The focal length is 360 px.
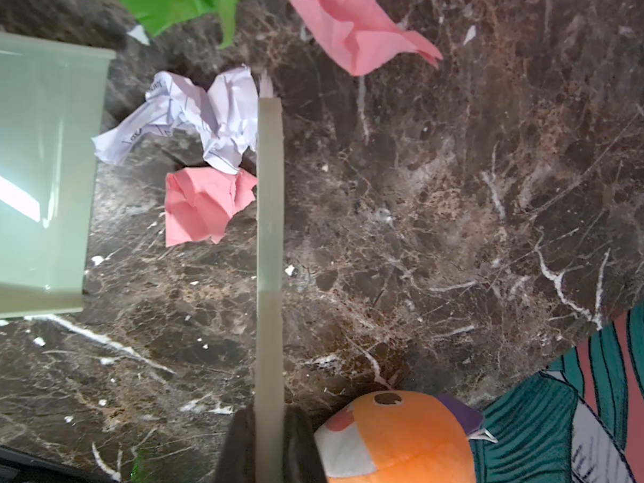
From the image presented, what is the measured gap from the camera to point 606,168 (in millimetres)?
292

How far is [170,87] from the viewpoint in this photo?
149mm

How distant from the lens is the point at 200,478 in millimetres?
328

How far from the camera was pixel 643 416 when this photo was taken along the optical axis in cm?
43.8

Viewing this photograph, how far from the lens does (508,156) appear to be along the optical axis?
0.826 feet

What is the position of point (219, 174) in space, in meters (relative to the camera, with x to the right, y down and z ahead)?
(-0.055, -0.033, 0.182)

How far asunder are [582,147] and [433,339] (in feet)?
0.564

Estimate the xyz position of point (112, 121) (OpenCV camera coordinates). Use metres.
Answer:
(-0.097, -0.052, 0.151)

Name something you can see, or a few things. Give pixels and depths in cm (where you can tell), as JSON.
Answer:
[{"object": "paper scraps", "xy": [200, 117], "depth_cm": 15.7}, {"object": "thin sweeper", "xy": [269, 224]}]

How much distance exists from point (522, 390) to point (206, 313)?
43.7cm

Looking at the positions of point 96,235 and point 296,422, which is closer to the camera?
point 296,422

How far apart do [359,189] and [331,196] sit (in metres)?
0.018

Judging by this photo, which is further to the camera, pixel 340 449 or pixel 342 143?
pixel 340 449

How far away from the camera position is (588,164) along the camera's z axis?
11.15 inches

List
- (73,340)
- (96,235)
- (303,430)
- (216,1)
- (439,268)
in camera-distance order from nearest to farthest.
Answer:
1. (303,430)
2. (216,1)
3. (96,235)
4. (73,340)
5. (439,268)

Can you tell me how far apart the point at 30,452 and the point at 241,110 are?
0.276 metres

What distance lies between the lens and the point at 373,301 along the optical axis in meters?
0.281

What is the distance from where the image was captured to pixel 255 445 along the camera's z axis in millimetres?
77
